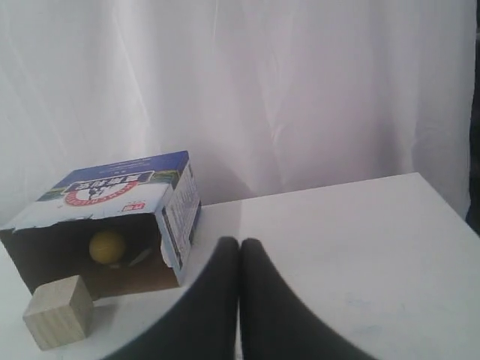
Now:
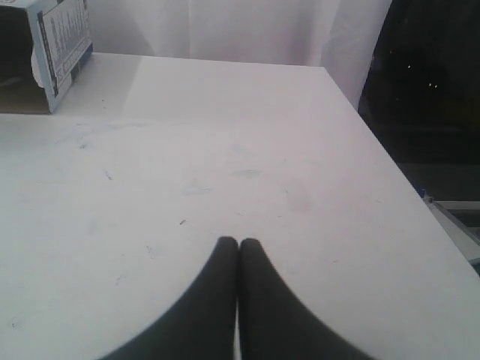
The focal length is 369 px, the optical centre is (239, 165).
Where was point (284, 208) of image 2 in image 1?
out of view
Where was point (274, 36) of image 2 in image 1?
[358, 152]
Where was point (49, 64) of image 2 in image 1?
[174, 244]
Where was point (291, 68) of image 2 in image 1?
[384, 183]
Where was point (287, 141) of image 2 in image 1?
[401, 280]
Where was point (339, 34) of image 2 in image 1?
[426, 134]
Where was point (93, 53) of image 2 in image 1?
[202, 207]
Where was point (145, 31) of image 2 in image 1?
[240, 176]
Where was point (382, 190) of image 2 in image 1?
out of view
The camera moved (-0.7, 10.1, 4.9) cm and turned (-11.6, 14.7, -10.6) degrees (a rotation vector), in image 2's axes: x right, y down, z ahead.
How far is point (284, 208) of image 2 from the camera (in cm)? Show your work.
Match in image 1: out of view, so can't triangulate
Depth by eye ≈ 38.4 cm
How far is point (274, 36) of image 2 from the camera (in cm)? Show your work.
Match in image 1: (358, 152)
Lens distortion: small
Without the rotation = (358, 152) rotated by (11.6, -14.7, 10.6) degrees = (268, 91)
Disparity in y = 91 - 36 = 55 px
Pixels from centre = 91 - 165 = -74 px
Depth = (focal length * move down - pixels from centre * move ahead) / disparity = (369 * 10.1 - (-74) * 4.9) / 55 = (3726.9 - (-362.6)) / 55 = 4089.5 / 55 = 74.4 cm
